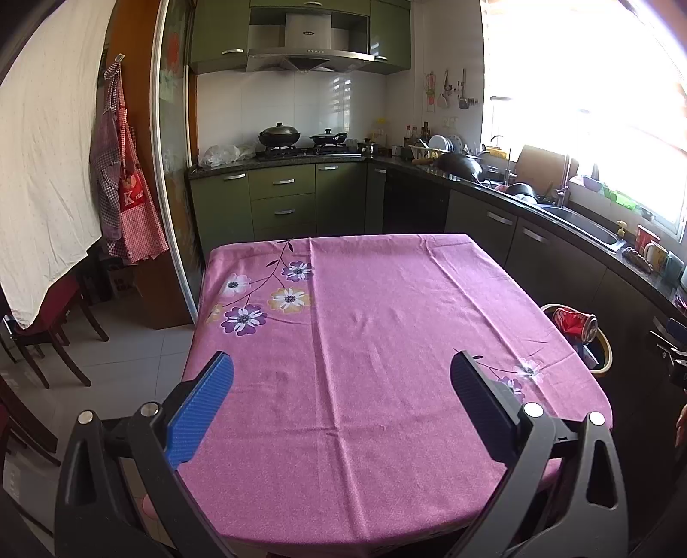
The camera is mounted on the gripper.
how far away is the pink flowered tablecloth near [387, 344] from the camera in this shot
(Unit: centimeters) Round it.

around 35 centimeters

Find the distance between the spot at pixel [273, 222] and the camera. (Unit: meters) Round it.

around 1.80 meters

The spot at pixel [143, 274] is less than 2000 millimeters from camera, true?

yes

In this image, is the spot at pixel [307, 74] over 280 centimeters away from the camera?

no

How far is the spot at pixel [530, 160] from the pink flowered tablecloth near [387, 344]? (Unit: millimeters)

around 1448 millimeters

